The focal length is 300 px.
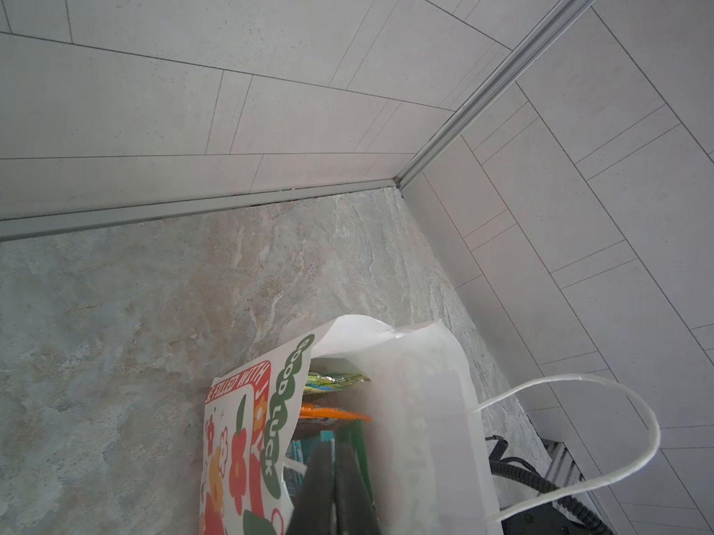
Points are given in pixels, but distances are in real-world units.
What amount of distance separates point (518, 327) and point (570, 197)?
0.292 m

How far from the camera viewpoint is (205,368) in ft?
1.196

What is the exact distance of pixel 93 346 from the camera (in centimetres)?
30.5

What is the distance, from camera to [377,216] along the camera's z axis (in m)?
0.730

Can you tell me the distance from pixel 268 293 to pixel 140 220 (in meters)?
0.205

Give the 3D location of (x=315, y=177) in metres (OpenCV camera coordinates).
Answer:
(-0.094, -0.178, 0.643)

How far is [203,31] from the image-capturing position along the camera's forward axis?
297 millimetres

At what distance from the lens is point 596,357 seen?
673 millimetres

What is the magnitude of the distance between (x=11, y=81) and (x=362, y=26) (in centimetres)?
36.5

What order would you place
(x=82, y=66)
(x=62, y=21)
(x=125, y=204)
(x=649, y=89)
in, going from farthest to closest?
(x=649, y=89)
(x=125, y=204)
(x=82, y=66)
(x=62, y=21)

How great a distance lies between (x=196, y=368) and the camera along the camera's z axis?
0.358 metres

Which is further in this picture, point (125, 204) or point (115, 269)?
point (125, 204)

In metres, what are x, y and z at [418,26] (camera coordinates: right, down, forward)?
(0.082, -0.314, 0.449)

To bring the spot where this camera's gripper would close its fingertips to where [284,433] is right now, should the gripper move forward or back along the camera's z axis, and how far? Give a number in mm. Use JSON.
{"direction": "forward", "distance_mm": 81}

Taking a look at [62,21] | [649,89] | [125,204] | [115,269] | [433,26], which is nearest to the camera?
[62,21]

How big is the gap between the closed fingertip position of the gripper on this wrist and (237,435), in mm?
176

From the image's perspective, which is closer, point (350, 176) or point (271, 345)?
point (271, 345)

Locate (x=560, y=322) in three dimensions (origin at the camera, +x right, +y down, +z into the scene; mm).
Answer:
(444, 116, 706)

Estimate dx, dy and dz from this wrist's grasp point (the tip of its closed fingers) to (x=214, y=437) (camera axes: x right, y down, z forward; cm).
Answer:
(-13.0, 10.0, 18.3)

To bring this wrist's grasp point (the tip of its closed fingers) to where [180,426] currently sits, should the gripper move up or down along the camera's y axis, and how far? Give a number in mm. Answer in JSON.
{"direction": "down", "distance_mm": 118}

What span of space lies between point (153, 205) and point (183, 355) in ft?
0.713

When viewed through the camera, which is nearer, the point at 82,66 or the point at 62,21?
the point at 62,21

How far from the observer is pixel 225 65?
337mm

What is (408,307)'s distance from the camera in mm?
651

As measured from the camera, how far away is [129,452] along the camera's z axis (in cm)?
28.5

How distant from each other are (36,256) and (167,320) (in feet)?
0.504

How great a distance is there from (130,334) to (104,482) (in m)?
0.144
